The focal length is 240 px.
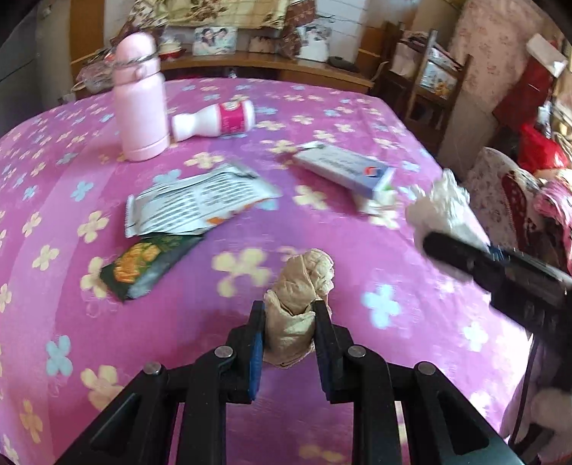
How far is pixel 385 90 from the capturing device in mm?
1271

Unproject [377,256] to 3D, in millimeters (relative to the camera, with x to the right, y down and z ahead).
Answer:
(89, 22, 216)

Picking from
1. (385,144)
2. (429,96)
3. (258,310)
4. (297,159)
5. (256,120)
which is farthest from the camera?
(429,96)

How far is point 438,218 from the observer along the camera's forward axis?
0.120 m

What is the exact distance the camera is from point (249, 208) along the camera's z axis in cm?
22.7

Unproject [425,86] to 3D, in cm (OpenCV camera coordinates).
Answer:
(82.5, -89.0, 101.1)

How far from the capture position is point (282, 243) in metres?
0.207

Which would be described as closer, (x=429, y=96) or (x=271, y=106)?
(x=271, y=106)

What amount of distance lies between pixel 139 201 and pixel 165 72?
50.76 inches

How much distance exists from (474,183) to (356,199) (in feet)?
2.944

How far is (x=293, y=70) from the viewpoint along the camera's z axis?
107.5 cm

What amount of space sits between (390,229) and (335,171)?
3.50 inches

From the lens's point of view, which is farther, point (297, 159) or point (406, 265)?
point (297, 159)

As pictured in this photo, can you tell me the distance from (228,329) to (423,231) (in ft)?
0.481

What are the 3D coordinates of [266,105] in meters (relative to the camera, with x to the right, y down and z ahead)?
(-0.039, -0.252, 0.416)

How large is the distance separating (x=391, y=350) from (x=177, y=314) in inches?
6.64

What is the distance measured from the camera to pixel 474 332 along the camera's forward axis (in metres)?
0.173

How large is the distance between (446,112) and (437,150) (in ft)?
0.932

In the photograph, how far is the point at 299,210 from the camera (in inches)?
9.30

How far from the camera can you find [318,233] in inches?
8.71

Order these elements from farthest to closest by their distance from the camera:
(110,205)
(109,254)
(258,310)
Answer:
(110,205)
(109,254)
(258,310)

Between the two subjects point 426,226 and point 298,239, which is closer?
point 426,226

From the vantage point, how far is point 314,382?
0.444ft
